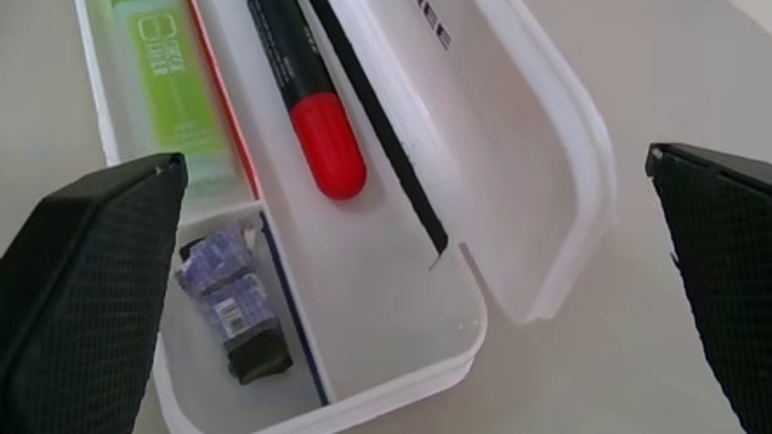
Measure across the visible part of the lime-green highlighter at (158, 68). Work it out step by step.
True size ~ 2.3 cm
Edge pixels: (127, 78), (198, 57)
Size in the image = sqrt((198 - 127)**2 + (78 - 57)**2) = 74 px
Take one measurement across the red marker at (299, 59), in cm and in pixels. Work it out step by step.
True size ~ 1.6 cm
Edge pixels: (272, 71), (317, 52)
Size in the image = sqrt((317 - 272)**2 + (71 - 52)**2) = 49 px
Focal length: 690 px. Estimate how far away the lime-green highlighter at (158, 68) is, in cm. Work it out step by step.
Depth = focal length * true size / size in the image = 690 * 2.3 / 74 = 21.4 cm
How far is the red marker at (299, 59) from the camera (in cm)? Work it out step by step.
Depth = focal length * true size / size in the image = 690 * 1.6 / 49 = 22.5 cm
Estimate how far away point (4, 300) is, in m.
0.06
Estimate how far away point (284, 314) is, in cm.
18.3
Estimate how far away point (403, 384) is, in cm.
17.4
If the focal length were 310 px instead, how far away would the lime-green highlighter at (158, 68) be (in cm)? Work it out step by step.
Depth = focal length * true size / size in the image = 310 * 2.3 / 74 = 9.6 cm
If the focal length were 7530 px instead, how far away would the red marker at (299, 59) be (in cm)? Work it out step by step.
Depth = focal length * true size / size in the image = 7530 * 1.6 / 49 = 245.9 cm
